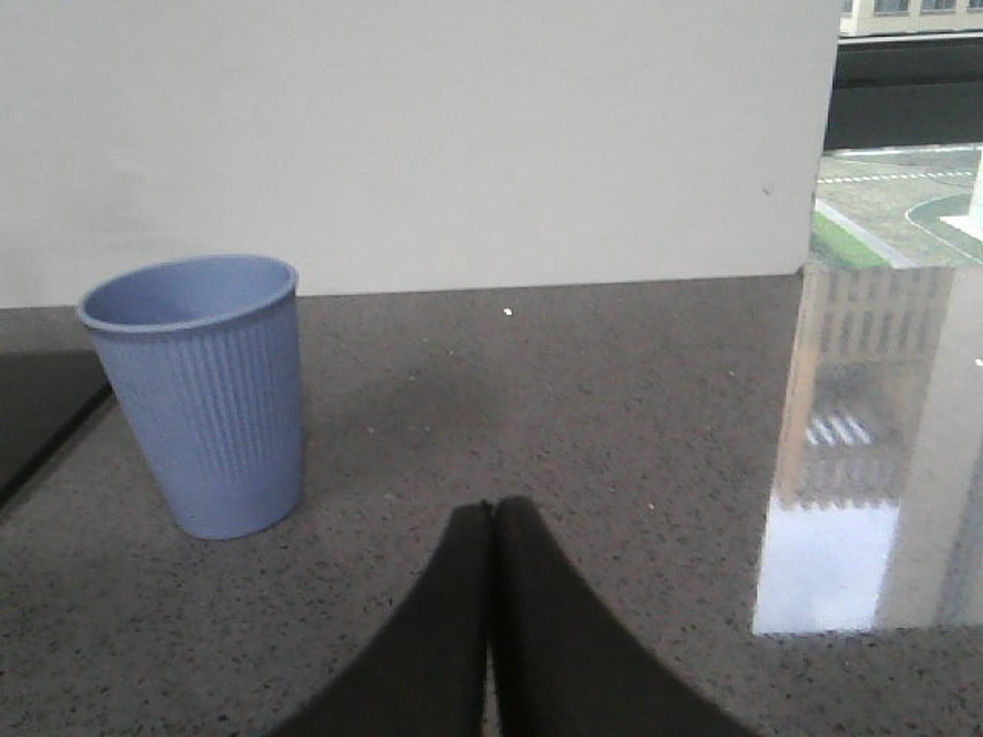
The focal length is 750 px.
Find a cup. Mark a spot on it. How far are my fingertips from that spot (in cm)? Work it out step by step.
Where the fingertips would meet: at (501, 556), depth ≈ 11.7 cm
Cup: at (195, 341), depth ≈ 26.8 cm
Forward = object depth - fingertip depth = 26.8 - 11.7 = 15.1 cm
Right of the fingertips ≈ -10.7 cm
Down from the fingertips ≈ -3.6 cm
Distance = sqrt(forward^2 + right^2 + down^2) = sqrt(15.1^2 + (-10.7)^2 + (-3.6)^2) = 18.9 cm
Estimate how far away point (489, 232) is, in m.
0.575
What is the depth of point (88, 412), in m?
0.429
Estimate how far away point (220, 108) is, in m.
0.530
